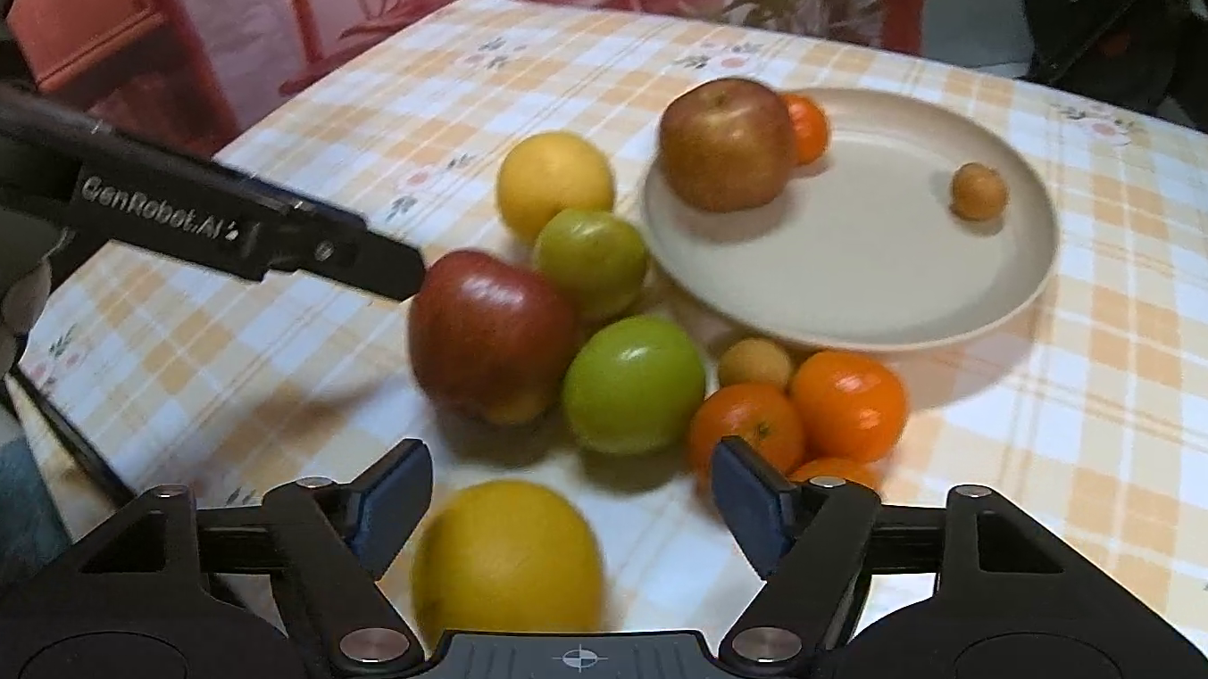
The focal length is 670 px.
If one person said the tangerine near <853, 404> is left of the red apple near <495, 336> and another said the red apple is left of the tangerine near <853, 404>, which claim would be wrong, the second claim or the first claim?

the first claim

For someone facing the camera, would it be right to tell them the tangerine near <853, 404> is on their left compared to the red apple?

yes

If a level laser beam moves upward across the image from its bottom, which of the yellow fruit near <550, 175> or the tangerine near <853, 404> does it cross first?

the tangerine

